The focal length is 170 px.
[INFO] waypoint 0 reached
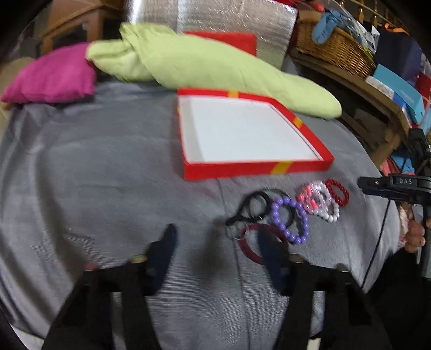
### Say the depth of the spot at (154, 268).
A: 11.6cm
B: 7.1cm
B

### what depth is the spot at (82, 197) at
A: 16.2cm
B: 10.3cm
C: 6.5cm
A

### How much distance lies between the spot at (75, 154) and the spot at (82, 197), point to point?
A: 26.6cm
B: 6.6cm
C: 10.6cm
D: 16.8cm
C

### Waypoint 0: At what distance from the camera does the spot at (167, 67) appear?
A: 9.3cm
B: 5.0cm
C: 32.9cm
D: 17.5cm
C

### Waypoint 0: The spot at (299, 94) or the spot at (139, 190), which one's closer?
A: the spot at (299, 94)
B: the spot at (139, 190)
B

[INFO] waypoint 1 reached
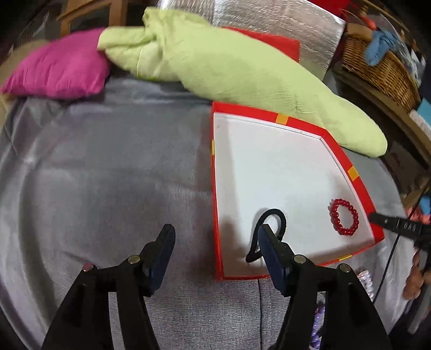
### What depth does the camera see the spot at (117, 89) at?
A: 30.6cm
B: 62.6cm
A

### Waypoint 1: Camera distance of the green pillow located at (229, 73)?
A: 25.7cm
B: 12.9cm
A

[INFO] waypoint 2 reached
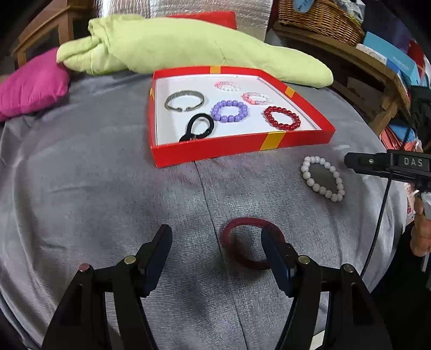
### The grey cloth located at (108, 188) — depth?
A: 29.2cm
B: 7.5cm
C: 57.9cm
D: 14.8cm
D

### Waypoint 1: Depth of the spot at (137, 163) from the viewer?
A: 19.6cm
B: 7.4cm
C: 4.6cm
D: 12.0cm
A

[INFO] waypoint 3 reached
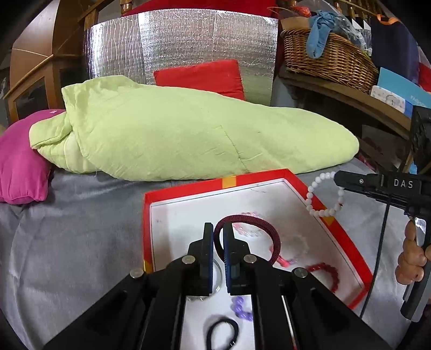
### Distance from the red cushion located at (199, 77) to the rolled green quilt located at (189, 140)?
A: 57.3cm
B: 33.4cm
A

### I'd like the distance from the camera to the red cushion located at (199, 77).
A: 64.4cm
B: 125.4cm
A

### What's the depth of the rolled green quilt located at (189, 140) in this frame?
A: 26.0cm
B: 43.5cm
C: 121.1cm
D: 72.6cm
A

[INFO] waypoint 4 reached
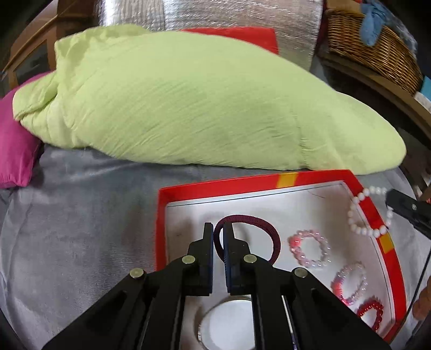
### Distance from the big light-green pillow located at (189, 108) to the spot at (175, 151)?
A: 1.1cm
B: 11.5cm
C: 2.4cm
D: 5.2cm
D

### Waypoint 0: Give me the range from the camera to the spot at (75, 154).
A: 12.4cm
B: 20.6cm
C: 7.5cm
B

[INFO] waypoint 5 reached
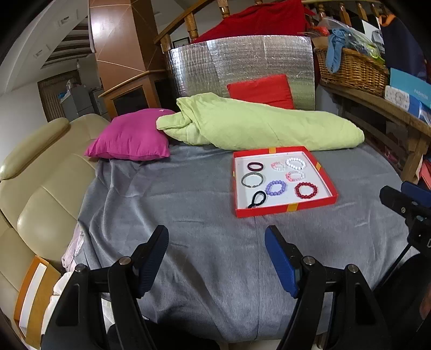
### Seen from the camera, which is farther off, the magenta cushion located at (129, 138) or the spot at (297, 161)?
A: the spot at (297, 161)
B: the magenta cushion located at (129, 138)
B

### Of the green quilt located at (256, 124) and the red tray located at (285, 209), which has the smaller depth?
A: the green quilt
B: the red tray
B

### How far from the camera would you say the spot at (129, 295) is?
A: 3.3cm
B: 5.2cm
B

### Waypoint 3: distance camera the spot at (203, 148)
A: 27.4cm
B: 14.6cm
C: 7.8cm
A

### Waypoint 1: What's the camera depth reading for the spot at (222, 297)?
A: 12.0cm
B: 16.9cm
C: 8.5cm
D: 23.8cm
A

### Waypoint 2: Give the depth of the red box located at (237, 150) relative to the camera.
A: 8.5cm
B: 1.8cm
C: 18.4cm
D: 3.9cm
C

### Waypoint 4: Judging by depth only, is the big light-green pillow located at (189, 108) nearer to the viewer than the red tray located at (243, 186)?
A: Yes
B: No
A

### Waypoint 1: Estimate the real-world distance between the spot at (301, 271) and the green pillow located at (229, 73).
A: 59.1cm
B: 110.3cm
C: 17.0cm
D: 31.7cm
D

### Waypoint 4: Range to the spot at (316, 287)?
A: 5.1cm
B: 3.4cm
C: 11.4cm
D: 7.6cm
A

